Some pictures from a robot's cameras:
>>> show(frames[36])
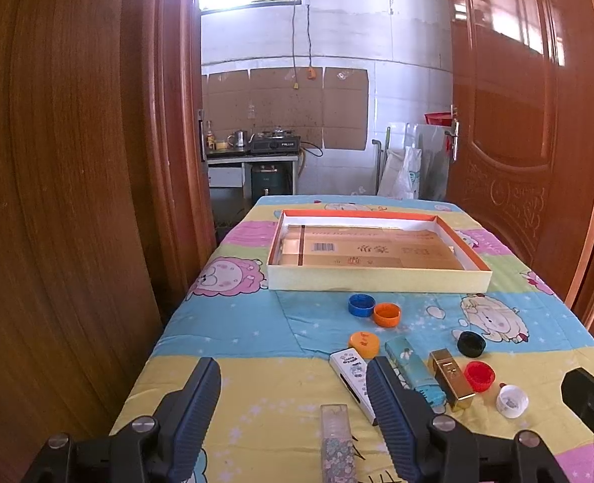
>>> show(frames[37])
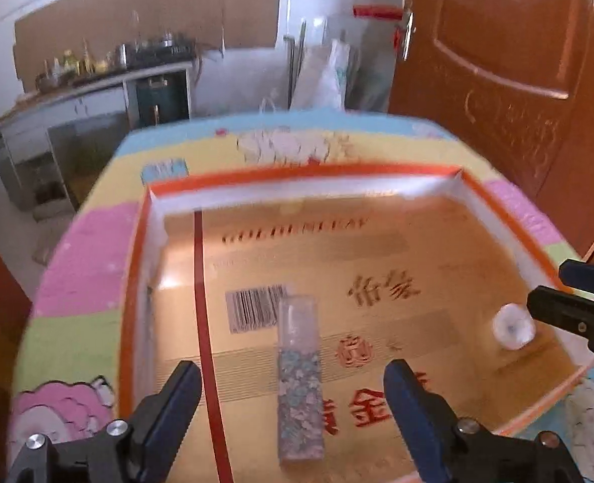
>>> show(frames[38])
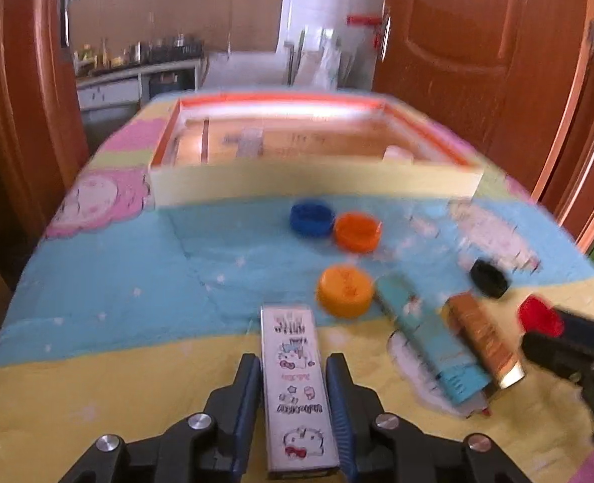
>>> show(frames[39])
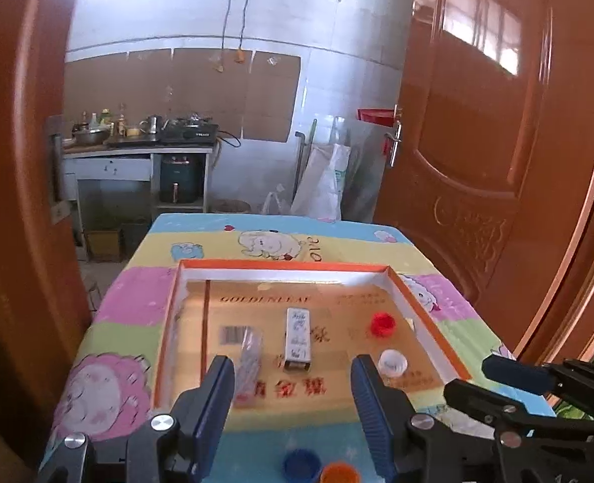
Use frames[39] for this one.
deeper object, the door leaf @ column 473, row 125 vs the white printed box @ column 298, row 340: The door leaf.
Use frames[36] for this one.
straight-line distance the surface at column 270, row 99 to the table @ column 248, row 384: 230.3 centimetres.
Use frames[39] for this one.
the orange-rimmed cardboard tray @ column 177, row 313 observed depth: 31.7 centimetres.
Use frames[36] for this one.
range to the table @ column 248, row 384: 22.9 centimetres.
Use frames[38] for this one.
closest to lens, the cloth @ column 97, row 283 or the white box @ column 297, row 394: The white box.
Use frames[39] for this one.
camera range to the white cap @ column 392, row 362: 28.7 centimetres.
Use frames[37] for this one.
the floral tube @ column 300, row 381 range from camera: 12.0 centimetres.
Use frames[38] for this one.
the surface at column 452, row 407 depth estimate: 11.3 centimetres.
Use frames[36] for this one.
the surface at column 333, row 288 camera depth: 36.5 centimetres.
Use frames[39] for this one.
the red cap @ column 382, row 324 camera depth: 34.2 centimetres.
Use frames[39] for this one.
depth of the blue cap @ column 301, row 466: 17.8 centimetres.
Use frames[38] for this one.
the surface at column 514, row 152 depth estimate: 56.6 centimetres.
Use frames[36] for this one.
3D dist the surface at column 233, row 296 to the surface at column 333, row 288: 12.0 centimetres.
